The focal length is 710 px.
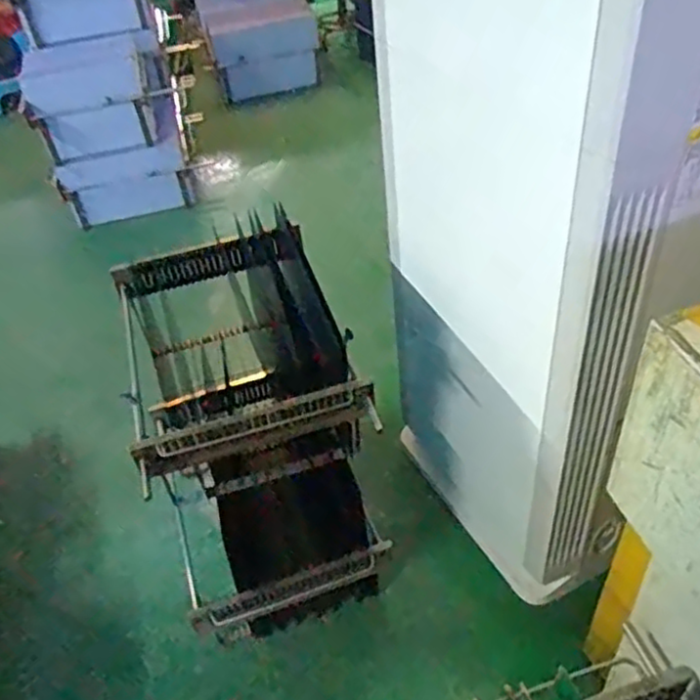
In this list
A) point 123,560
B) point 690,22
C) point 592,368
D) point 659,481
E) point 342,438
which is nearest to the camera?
point 659,481

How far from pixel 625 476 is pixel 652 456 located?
0.073m

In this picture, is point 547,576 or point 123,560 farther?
point 123,560

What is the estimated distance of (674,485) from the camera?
69.0 centimetres

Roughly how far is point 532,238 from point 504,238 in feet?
0.178

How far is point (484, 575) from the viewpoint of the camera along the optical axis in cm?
164.8

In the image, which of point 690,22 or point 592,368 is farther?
point 592,368

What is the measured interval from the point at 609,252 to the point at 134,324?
1.043m

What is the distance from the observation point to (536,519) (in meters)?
1.404

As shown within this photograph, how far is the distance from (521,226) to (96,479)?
129.4 cm

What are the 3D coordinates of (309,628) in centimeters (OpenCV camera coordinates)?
(-9.2, 63.3, 161.4)

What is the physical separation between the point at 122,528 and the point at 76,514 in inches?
5.16

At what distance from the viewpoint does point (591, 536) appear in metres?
1.494

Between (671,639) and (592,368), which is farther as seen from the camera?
(592,368)

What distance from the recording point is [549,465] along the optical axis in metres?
1.265

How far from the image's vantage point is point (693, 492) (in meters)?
0.660

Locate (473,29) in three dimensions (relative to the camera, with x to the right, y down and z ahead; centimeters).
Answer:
(21.4, -55.4, 122.8)

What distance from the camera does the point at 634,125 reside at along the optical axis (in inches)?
33.45

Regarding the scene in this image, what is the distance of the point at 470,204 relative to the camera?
143.2cm

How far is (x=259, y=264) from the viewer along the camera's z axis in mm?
1696

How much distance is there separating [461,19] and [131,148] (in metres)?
1.791

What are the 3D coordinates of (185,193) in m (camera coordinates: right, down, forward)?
(-0.650, -0.619, 2.801)

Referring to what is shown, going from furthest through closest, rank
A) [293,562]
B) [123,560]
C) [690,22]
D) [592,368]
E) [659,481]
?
[123,560] > [293,562] > [592,368] > [690,22] > [659,481]
